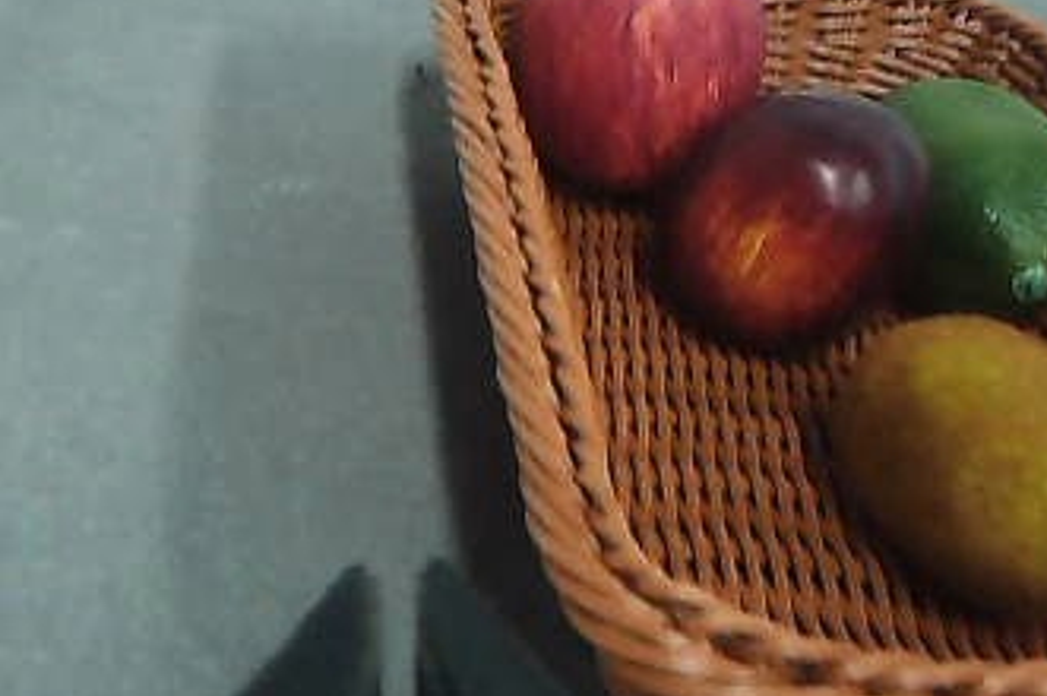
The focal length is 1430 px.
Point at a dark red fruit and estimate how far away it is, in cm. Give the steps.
Pixel: (789, 213)
Edge pixels: (696, 314), (893, 117)
Apparent size = √((893 − 696)² + (314 − 117)²) = 279 px
Actual size ≈ 6.6 cm
Distance = focal length × actual size / apparent size = 1430 × 6.6 / 279 = 33.8 cm
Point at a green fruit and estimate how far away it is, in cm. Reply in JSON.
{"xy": [1001, 194], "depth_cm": 35.5}
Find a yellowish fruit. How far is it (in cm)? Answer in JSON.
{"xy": [1007, 460], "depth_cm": 26.4}
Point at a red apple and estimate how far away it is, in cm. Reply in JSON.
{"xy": [637, 55], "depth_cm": 37.1}
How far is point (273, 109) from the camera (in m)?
0.441
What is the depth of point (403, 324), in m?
0.357
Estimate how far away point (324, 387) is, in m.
0.332
